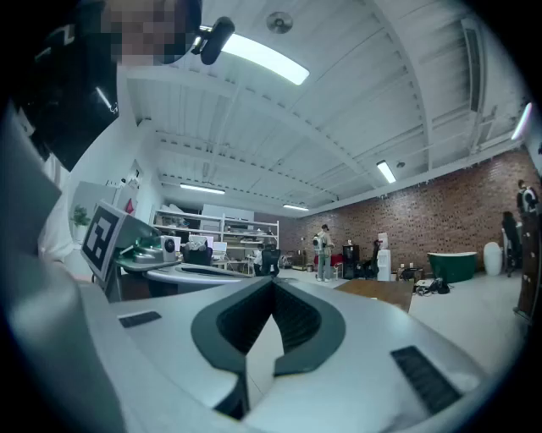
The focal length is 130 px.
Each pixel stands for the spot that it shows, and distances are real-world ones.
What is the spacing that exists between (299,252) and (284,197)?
8.147ft

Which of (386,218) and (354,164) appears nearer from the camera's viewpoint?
(354,164)

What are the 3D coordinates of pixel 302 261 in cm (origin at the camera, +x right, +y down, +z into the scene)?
(128.2, 194.1, 503.0)

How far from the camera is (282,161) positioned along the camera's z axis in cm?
257.4

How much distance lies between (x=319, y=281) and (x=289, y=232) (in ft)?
10.648

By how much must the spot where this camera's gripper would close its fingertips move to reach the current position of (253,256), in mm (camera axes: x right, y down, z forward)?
(-506, 1143, 3424)

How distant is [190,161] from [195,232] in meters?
1.796

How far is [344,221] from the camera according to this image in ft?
12.796

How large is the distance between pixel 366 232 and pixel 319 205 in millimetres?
2123

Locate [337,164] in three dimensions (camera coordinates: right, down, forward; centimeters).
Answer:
(144.5, -110.7, 253.0)

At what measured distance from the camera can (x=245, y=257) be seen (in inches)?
150.59

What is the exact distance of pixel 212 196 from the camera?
3.928 metres

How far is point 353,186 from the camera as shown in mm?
3423

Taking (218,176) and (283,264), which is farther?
(283,264)

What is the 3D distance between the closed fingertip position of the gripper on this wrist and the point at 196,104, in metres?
2.149

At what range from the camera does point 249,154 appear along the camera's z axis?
2.341 meters

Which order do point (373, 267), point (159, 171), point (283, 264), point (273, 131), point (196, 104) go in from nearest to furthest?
point (196, 104), point (273, 131), point (373, 267), point (159, 171), point (283, 264)

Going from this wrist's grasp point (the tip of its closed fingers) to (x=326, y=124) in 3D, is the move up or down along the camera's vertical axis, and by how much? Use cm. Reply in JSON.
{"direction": "up", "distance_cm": 140.1}

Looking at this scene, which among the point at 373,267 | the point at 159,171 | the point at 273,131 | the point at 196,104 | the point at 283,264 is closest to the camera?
the point at 196,104

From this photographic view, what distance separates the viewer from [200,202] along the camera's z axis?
382.5cm

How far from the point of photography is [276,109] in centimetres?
134.5

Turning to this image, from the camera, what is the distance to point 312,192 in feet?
12.034

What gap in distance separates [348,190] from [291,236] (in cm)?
330.2

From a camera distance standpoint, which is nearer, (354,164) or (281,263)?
(354,164)

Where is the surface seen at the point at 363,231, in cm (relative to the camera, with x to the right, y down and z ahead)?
(271.2, 48.8, 329.1)

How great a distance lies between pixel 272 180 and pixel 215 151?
5.747 ft

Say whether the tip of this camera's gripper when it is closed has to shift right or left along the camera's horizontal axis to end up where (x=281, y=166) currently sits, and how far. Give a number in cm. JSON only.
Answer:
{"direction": "right", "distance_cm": 22.7}
